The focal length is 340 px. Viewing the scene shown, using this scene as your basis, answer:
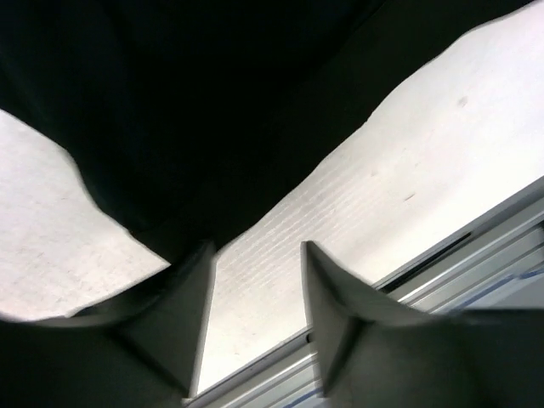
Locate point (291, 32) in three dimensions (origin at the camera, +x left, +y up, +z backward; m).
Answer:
(-0.008, 0.065, -0.124)

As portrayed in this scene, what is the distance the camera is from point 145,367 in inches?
2.92

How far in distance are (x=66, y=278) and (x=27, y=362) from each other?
14.8 cm

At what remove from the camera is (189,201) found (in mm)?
156

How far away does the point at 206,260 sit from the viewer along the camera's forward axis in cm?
14.2

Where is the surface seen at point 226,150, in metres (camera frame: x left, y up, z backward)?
(0.019, 0.025, -0.146)

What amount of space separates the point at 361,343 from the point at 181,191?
0.366ft

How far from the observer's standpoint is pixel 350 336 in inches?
2.77

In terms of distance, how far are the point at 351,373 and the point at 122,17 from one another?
0.411ft

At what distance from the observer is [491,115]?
6.72 inches

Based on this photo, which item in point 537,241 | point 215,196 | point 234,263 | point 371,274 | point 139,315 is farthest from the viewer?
point 537,241

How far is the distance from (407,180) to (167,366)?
5.99 inches

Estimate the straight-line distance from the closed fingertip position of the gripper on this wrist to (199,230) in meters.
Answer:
0.04

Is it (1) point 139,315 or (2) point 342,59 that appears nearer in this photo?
(1) point 139,315

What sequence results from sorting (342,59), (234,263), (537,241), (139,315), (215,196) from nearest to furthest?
(139,315)
(342,59)
(215,196)
(234,263)
(537,241)

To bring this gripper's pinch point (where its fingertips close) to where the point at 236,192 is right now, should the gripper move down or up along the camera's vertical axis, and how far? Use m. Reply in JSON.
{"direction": "up", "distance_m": 0.024}

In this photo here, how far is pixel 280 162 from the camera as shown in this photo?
15.7cm

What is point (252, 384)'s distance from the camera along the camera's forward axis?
0.29 m

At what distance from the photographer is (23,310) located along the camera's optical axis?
0.18 m

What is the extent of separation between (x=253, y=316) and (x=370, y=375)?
17.6 centimetres

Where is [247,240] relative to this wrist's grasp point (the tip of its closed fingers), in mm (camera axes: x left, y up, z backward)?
(7, -1, -34)

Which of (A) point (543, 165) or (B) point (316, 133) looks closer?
(B) point (316, 133)

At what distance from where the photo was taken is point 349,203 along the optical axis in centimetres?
18.5

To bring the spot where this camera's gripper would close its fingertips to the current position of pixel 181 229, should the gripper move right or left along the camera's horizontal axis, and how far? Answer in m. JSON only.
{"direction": "left", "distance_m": 0.038}

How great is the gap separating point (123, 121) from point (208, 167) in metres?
0.04

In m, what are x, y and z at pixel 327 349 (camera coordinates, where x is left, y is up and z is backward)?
(-0.017, -0.042, -0.098)

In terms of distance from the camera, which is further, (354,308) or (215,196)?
(215,196)
